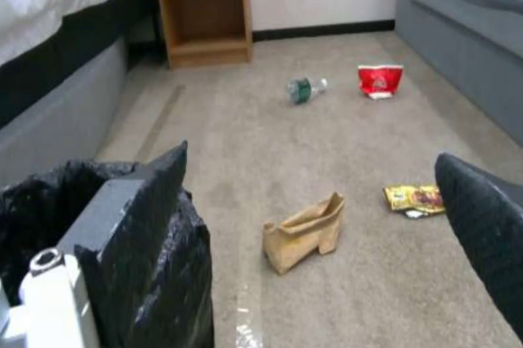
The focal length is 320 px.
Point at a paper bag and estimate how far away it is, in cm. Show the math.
Location: (304, 232)
Edges: (264, 253), (342, 218)
Size in the image = sqrt((342 - 264)**2 + (253 - 218)**2) = 85 px
Actual size ~ 16.9 cm
Distance = focal length * actual size / size in the image = 320 * 16.9 / 85 = 63.6 cm
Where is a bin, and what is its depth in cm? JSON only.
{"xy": [26, 217], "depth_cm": 34.9}
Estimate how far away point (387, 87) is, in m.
1.176
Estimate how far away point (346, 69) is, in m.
1.425
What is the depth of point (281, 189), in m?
0.802
